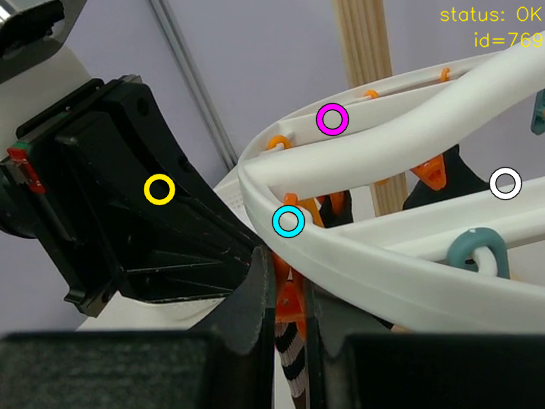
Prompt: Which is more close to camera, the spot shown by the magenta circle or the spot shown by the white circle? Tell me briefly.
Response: The spot shown by the magenta circle is the nearer one.

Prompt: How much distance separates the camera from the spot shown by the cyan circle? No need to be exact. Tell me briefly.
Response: The spot shown by the cyan circle sits about 11 cm away.

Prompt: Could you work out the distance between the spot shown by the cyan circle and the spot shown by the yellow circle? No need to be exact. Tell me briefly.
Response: My estimate is 9 cm.

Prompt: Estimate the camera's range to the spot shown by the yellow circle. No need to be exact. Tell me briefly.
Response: It's 18 cm away.

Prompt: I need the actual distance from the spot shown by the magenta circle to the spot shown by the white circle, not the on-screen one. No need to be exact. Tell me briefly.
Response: Around 58 cm, point to point.

